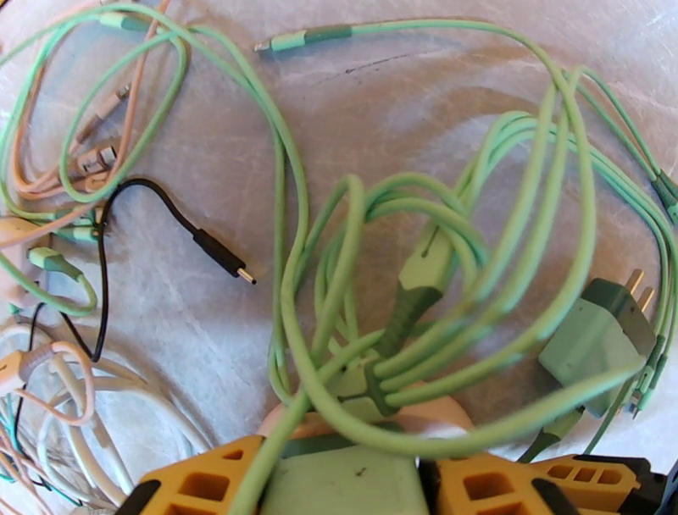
Question: The round pinkish socket at column 442, row 413 is how far from the camera?
Answer: Approximately 4.5 in

Question: Can you tell me which is farther away, the mint-green plug at column 343, row 488 or the loose green adapter at column 593, row 340?
Answer: The loose green adapter

Question: What's the depth to pixel column 143, row 42?
Answer: Approximately 4.8 in

Question: What's the additional depth of pixel column 380, row 96 compared with pixel column 350, row 491?
Answer: Approximately 2.1 in

Question: The mint-green plug at column 343, row 488 is how far from the round pinkish socket at column 442, row 413?
Answer: Approximately 2.2 in

